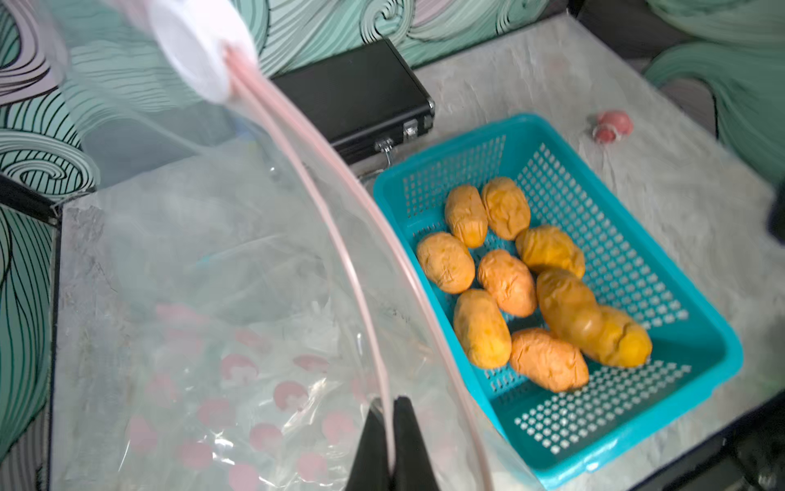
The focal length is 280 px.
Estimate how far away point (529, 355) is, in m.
0.327
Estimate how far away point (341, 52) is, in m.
0.535
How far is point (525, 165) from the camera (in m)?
0.426
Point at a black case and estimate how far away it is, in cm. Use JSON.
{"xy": [361, 96], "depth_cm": 48.6}
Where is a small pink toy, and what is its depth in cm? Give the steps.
Pixel: (614, 123)
Edges: (608, 111), (615, 140)
Span in the image = sqrt((615 - 608)^2 + (140 - 111)^2) = 30 px
Real span: about 5.4 cm
Depth = focal length * real span / span in the image = 280 * 5.4 / 30 = 50.4 cm
